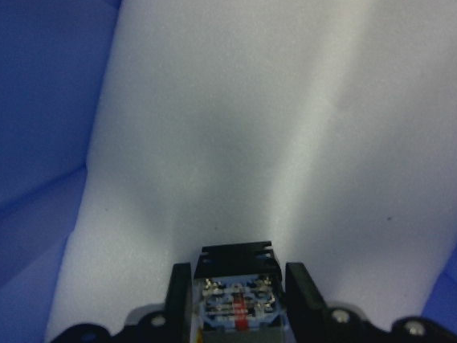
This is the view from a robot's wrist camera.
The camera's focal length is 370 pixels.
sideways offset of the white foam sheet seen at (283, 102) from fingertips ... 2 centimetres right.
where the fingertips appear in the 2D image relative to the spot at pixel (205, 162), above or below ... Below.
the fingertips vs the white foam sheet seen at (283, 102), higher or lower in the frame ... Lower.
